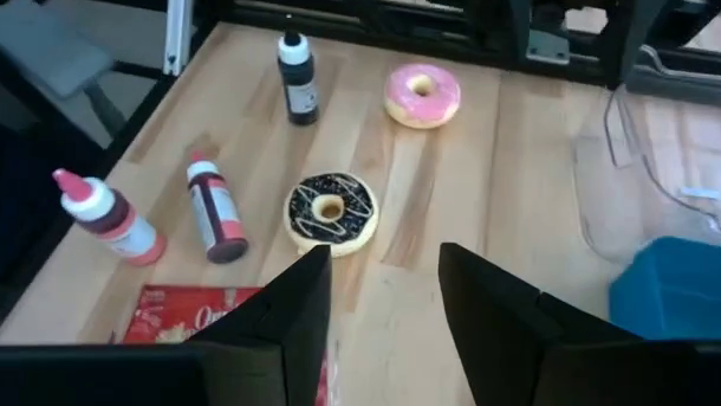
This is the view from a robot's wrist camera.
<question>Which has the larger distance to the camera, the spot at pixel (687, 313) or the spot at pixel (326, 82)? Format: JSON</question>
<answer>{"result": "spot at pixel (326, 82)"}</answer>
<question>Which has the larger distance to the camera, the spot at pixel (316, 117) or the spot at pixel (200, 315)? Format: JSON</question>
<answer>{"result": "spot at pixel (316, 117)"}</answer>
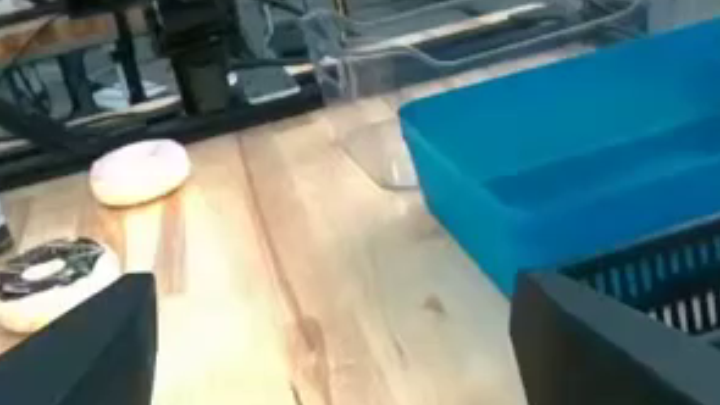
<question>Which has the larger distance to the camera, the spot at pixel (711, 394) or the spot at pixel (442, 403)? Format: JSON</question>
<answer>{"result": "spot at pixel (442, 403)"}</answer>
<question>Which has the larger distance to the camera, the spot at pixel (591, 352) or the spot at pixel (648, 89)? Format: JSON</question>
<answer>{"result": "spot at pixel (648, 89)"}</answer>
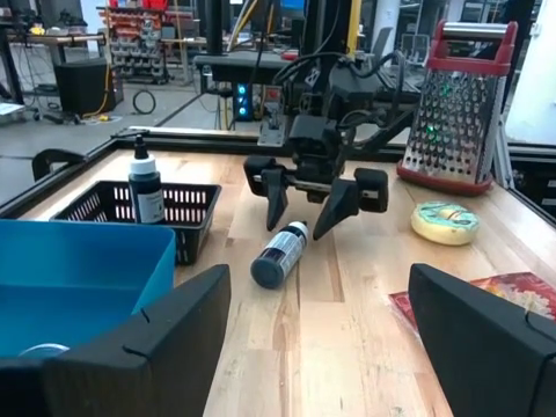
<question>Which has the larger distance to the camera, the spot at pixel (207, 64) or the spot at pixel (28, 42)? Format: JSON</question>
<answer>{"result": "spot at pixel (28, 42)"}</answer>
<question>Which has the larger distance to the camera, the spot at pixel (409, 317) or the spot at pixel (100, 169)? Format: JSON</question>
<answer>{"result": "spot at pixel (100, 169)"}</answer>
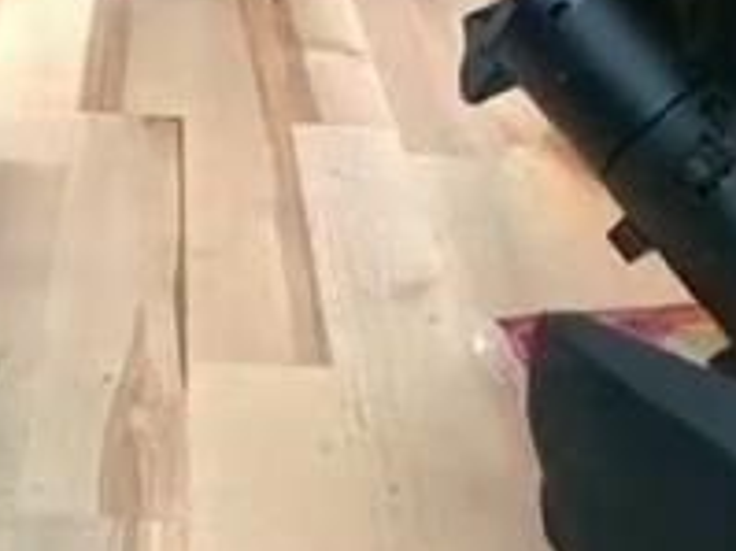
<question>Which has the larger distance to the camera, the spot at pixel (541, 290) or the spot at pixel (523, 464)? Format: JSON</question>
<answer>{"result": "spot at pixel (541, 290)"}</answer>
<question>Which has the larger distance to the camera, the spot at pixel (441, 268) or the spot at pixel (227, 401)? Format: JSON</question>
<answer>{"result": "spot at pixel (441, 268)"}</answer>
